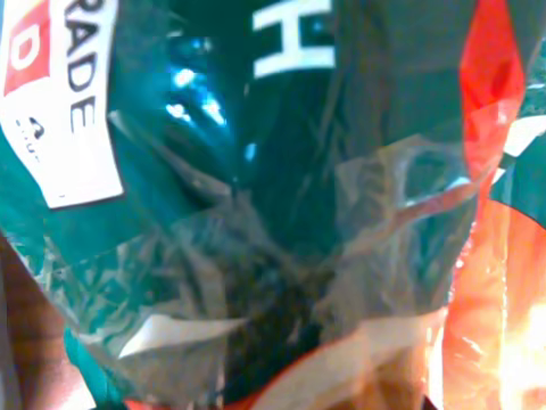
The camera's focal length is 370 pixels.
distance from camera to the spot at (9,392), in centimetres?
Its depth is about 28.4 cm.
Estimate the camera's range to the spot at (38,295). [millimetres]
It's about 324 mm away.
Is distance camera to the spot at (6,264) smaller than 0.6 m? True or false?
true
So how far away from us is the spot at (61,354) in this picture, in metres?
Its depth is about 0.319 m.
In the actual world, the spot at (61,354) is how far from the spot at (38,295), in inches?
About 2.1 in apart.
